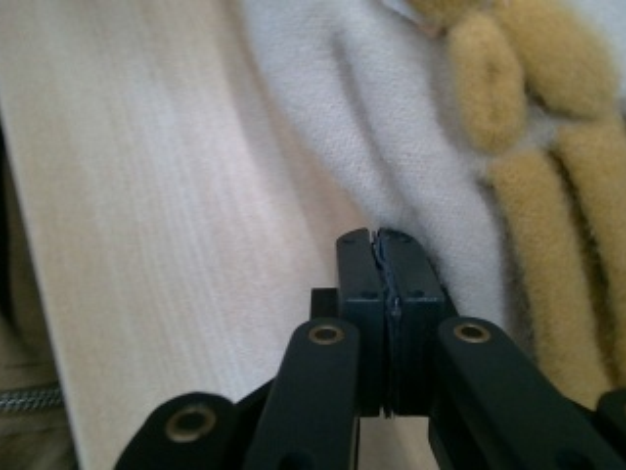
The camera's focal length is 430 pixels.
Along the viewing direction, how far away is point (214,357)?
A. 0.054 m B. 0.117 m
B
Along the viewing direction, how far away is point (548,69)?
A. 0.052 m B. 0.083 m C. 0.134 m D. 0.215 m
B
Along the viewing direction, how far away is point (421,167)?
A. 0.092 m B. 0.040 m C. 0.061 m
A
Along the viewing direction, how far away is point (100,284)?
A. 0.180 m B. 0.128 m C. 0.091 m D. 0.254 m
B
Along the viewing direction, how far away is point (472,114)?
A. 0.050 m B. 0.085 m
B
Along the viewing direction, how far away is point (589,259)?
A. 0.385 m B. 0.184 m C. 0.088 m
C
